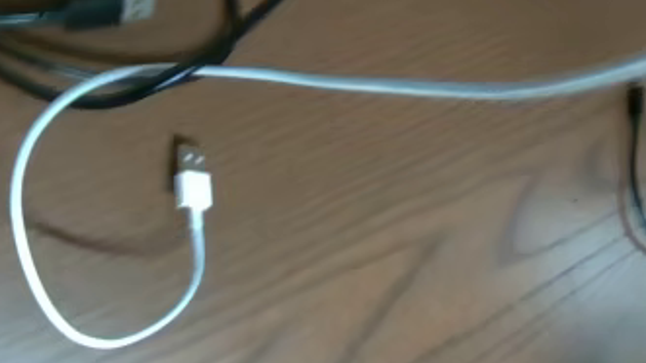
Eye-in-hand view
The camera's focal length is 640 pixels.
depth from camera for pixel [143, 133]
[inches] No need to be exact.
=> about 10 inches
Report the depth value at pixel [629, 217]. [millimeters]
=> about 454 millimeters
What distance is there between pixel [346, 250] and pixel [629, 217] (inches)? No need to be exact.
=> about 10 inches
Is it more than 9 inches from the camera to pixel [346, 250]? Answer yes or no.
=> yes
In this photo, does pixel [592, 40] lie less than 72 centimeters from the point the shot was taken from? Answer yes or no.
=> yes
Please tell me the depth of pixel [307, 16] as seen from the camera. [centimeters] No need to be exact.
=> about 30 centimeters
